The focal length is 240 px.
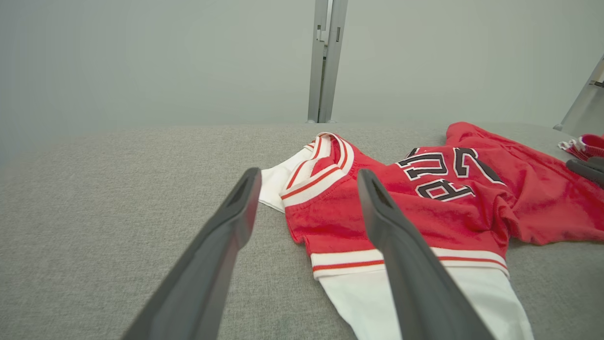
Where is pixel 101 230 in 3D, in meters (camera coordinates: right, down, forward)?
(-0.179, 0.054, 0.208)

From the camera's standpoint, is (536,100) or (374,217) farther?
(536,100)

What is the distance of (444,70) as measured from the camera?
0.703 m

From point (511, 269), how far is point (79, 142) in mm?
542

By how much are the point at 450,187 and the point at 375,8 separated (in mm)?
552

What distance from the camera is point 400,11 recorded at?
0.592 meters

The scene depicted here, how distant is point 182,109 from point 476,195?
2.281ft

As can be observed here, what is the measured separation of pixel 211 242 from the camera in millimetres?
68

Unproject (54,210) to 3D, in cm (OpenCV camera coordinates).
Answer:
(-24.2, 4.0, 22.3)

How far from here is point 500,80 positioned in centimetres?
74.9

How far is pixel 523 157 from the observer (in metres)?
0.327

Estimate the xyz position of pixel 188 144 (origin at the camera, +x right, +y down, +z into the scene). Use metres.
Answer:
(-0.160, -0.036, 0.333)

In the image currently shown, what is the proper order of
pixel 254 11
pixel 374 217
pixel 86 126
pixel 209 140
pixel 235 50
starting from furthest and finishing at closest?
pixel 86 126
pixel 235 50
pixel 254 11
pixel 209 140
pixel 374 217

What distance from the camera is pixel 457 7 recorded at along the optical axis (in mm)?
603

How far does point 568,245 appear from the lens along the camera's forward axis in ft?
0.738

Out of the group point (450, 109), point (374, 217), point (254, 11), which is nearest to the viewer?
point (374, 217)

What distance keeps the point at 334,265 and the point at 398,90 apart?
68.0 cm

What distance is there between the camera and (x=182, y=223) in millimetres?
218

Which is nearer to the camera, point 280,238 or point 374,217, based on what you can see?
point 374,217

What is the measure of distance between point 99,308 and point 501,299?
274 millimetres

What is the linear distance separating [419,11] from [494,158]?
50.6 centimetres

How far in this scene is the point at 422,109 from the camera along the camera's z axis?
771mm
